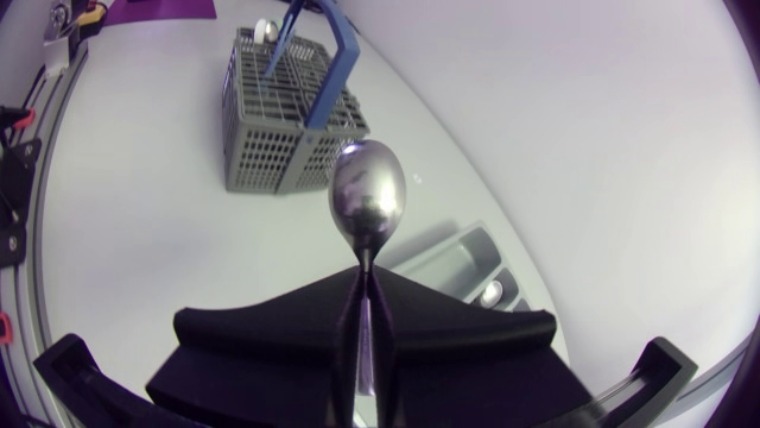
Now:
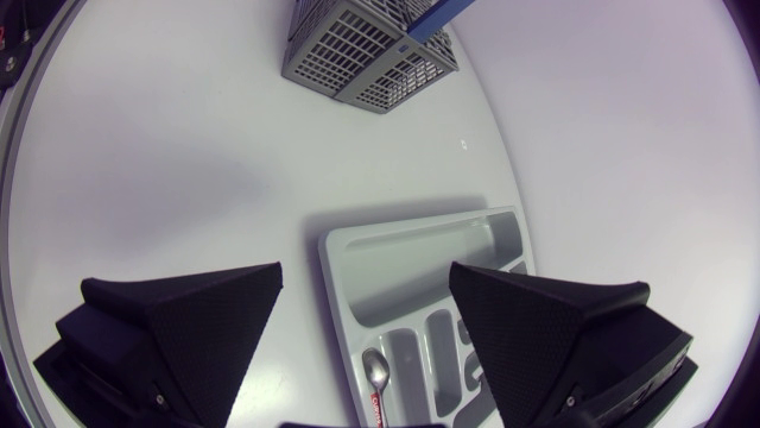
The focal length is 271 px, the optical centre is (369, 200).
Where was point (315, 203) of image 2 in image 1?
[284, 291]
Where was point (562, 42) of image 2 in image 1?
[487, 35]
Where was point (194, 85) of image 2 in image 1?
[161, 223]
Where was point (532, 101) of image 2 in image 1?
[478, 105]
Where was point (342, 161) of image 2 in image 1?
[298, 247]
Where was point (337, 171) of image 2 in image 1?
[296, 257]
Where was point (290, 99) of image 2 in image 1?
[240, 209]
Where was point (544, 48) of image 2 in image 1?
[472, 48]
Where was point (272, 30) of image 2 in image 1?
[208, 148]
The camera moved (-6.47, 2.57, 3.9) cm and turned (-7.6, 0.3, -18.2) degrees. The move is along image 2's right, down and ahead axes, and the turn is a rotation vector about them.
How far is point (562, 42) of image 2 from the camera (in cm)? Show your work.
In image 1: (487, 35)
Lens distortion: too large to triangulate
Estimated depth ≈ 49.6 cm
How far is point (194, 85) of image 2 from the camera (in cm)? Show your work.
In image 1: (161, 223)
Lens distortion: too large to triangulate
Estimated depth ≈ 18.6 cm
